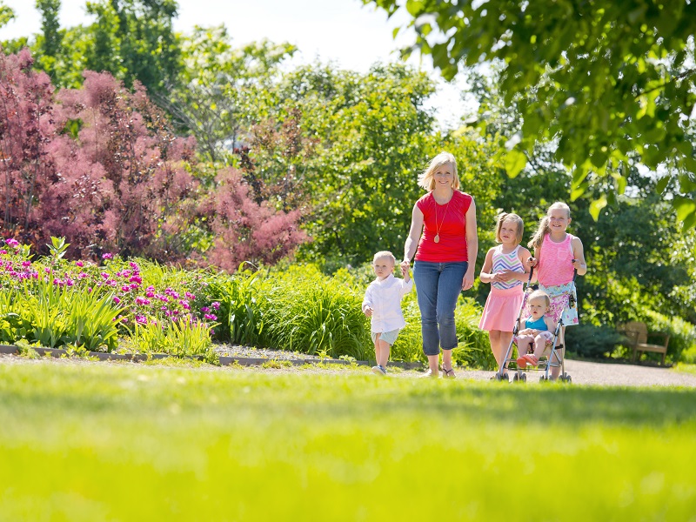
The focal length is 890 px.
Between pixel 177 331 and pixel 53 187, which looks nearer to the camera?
pixel 177 331

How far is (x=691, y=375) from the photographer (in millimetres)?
17830

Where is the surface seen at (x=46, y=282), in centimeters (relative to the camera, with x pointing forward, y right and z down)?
(966, -329, 23)

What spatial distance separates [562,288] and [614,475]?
6438mm

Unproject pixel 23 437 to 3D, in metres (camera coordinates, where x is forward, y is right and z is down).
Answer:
(2.95, -1.08, 0.59)

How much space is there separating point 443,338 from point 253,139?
12.5 meters

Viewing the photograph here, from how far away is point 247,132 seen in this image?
2857 cm

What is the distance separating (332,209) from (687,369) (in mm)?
8978

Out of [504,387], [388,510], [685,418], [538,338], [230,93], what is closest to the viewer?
[388,510]

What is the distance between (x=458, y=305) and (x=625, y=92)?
9744 millimetres

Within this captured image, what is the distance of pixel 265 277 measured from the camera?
14959mm

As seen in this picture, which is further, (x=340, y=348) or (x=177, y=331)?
(x=340, y=348)

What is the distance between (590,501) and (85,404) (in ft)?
7.23

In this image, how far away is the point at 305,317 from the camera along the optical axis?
1167cm

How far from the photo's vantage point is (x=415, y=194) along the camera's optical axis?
20648 mm

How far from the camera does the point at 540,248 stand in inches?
359

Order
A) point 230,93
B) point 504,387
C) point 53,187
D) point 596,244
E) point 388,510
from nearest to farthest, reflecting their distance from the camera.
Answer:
point 388,510
point 504,387
point 53,187
point 596,244
point 230,93

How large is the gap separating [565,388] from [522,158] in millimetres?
1570

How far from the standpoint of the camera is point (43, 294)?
29.7 feet

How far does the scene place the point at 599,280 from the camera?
25837 millimetres

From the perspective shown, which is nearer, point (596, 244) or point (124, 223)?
point (124, 223)

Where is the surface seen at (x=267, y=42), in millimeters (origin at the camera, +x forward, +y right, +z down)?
(35553, -3223, -8762)

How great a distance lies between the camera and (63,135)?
1688 cm
